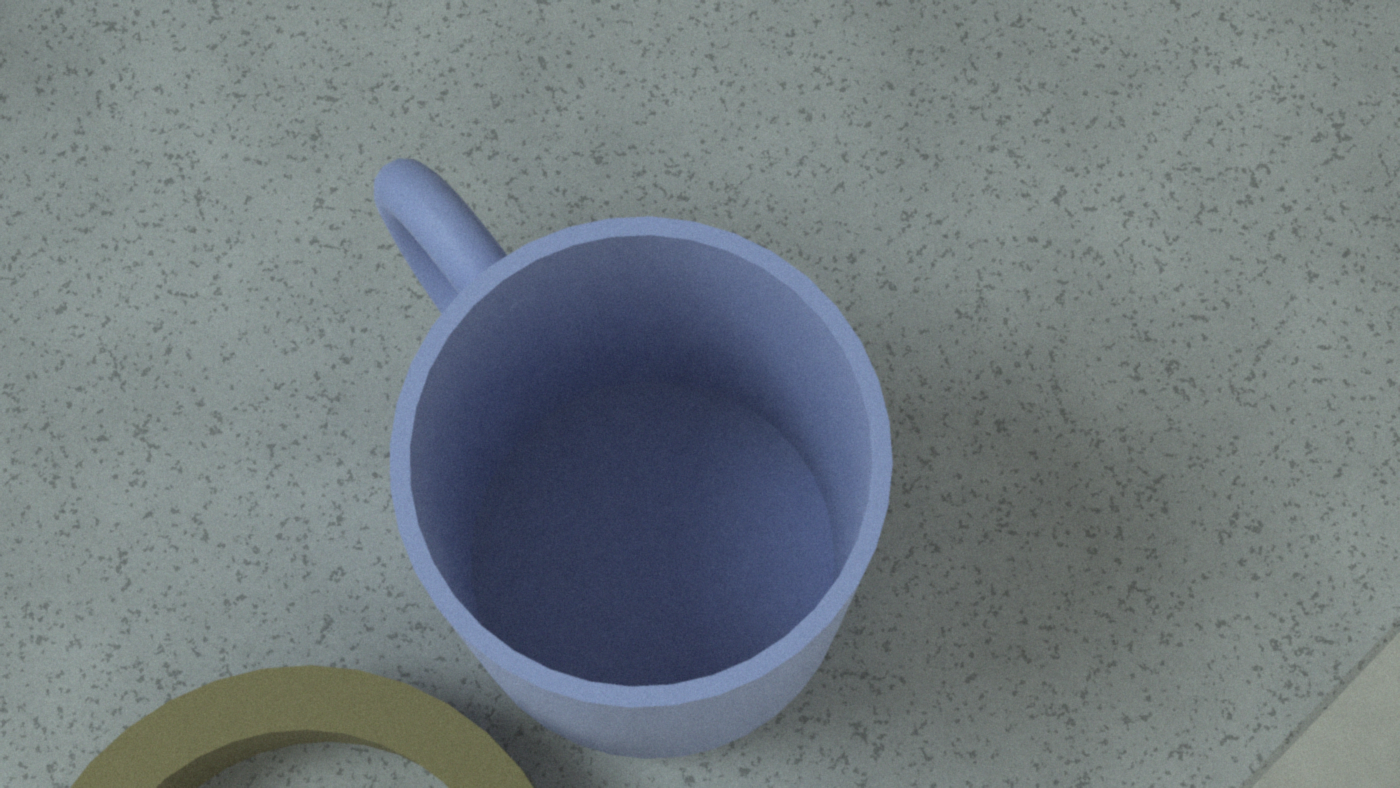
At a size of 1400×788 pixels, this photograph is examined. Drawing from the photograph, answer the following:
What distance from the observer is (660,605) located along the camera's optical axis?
0.395 m

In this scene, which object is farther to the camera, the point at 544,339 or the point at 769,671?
the point at 544,339

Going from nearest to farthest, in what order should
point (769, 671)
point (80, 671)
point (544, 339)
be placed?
1. point (769, 671)
2. point (544, 339)
3. point (80, 671)

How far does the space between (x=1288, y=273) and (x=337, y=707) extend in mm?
203

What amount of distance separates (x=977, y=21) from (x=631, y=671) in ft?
0.494

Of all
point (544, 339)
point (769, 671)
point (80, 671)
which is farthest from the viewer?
point (80, 671)

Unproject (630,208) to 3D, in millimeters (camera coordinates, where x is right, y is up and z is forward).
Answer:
(-14, 37, 419)

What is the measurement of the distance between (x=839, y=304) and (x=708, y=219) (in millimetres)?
31

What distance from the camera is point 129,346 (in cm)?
41.1

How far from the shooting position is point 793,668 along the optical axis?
325 mm

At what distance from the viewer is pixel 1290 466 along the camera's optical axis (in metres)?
0.406

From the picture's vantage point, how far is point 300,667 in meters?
0.372

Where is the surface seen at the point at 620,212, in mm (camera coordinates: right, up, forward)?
(-16, 36, 418)

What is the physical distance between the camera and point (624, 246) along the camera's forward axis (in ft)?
1.067

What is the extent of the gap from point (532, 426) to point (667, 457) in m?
0.027

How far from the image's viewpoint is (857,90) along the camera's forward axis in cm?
42.5

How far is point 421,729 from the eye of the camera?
0.369m

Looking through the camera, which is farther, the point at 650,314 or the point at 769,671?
the point at 650,314

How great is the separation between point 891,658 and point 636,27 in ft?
0.454

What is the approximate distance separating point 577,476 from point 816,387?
68 millimetres

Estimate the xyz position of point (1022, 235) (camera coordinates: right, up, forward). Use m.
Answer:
(0.064, 0.032, 0.417)

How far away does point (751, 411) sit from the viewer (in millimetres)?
404

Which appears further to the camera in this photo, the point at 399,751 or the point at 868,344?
the point at 868,344
